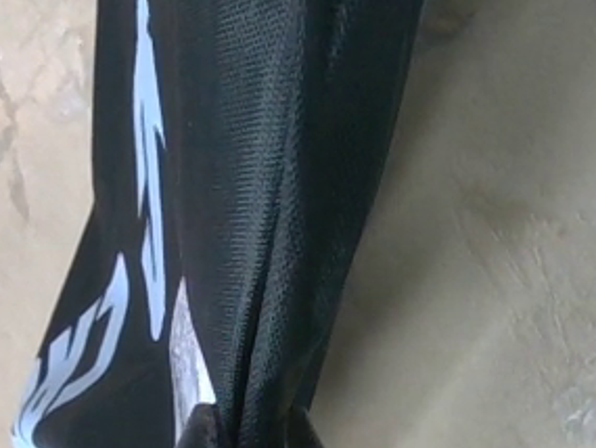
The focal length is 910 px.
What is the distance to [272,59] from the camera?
0.13 metres

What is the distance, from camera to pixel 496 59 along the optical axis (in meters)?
0.26

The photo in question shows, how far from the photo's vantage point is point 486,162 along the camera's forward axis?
274 mm

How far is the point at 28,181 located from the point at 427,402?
220 millimetres

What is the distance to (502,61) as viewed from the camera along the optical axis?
10.15 inches

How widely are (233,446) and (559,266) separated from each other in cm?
17.8

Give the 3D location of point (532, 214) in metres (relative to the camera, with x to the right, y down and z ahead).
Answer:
(0.068, -0.002, 0.271)

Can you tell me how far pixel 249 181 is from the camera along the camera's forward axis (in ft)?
0.42

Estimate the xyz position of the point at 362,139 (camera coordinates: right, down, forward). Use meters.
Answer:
(0.009, -0.011, 0.129)

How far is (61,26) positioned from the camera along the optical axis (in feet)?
1.21

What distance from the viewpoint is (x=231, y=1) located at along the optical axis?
135 mm

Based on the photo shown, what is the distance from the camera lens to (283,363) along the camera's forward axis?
12.6 centimetres

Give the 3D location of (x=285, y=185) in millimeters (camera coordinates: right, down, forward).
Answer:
(-2, -5, 126)

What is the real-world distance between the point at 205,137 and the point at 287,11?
24mm

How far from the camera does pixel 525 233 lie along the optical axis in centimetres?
27.5
